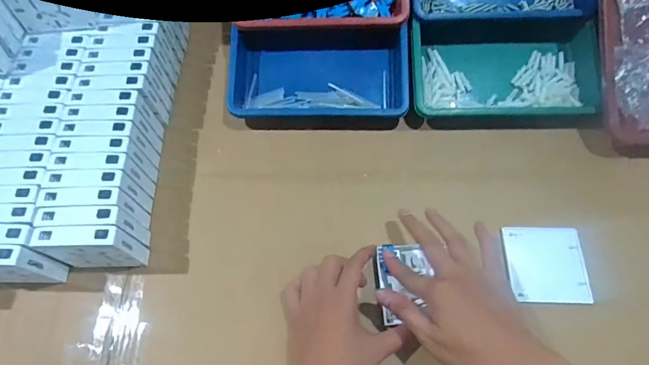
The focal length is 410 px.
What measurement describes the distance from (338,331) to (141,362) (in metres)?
0.221

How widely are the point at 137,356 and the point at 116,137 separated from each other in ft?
0.795

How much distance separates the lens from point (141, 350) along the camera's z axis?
447 millimetres

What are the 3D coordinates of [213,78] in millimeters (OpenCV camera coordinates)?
(-162, -152, 596)

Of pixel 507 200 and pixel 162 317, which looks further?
pixel 507 200

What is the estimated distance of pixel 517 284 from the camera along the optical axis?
1.498ft

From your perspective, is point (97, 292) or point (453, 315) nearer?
point (453, 315)

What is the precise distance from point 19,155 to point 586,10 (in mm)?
705

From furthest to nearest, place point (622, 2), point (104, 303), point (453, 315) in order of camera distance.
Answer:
point (622, 2) → point (104, 303) → point (453, 315)

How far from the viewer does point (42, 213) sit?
0.428 metres

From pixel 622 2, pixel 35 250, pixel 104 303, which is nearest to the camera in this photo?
pixel 35 250

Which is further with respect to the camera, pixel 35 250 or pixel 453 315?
pixel 35 250

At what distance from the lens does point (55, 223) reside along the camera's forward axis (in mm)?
424

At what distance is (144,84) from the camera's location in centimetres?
49.8

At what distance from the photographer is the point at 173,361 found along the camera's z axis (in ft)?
1.432

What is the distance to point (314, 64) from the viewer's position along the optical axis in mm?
578

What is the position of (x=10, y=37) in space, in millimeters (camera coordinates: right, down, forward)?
(-382, -176, 497)

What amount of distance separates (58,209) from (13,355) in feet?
0.591

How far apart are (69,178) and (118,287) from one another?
0.137 meters

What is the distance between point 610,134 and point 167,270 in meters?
0.565

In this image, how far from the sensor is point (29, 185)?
0.439 meters

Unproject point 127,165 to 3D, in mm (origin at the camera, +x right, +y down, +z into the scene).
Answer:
(-220, -19, 458)

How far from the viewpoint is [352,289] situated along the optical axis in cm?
41.1
